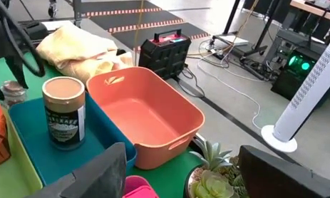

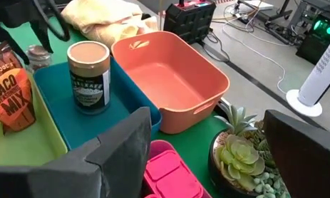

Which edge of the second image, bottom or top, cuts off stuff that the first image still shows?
top

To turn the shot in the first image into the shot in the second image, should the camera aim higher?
no

